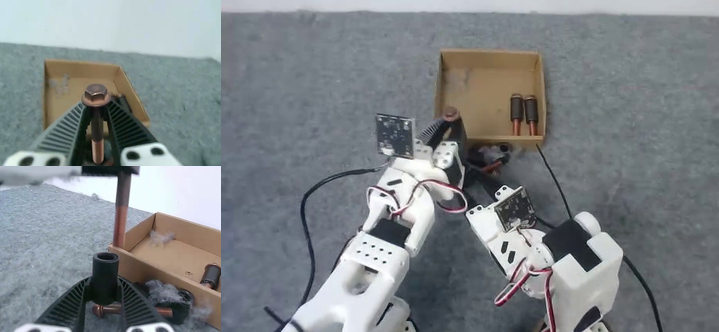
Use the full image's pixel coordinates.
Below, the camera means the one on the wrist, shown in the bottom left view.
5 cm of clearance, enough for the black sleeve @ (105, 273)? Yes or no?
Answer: Yes.
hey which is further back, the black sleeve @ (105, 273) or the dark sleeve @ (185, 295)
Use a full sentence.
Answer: Seen from the camera, of the black sleeve @ (105, 273) and the dark sleeve @ (185, 295) the further one is the dark sleeve.
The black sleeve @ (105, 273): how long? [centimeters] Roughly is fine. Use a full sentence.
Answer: The longest visible dimension of the black sleeve @ (105, 273) is 4 cm.
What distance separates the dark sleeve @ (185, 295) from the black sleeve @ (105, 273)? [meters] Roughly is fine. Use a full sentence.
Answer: distance from the dark sleeve @ (185, 295) to the black sleeve @ (105, 273) is roughly 0.09 m
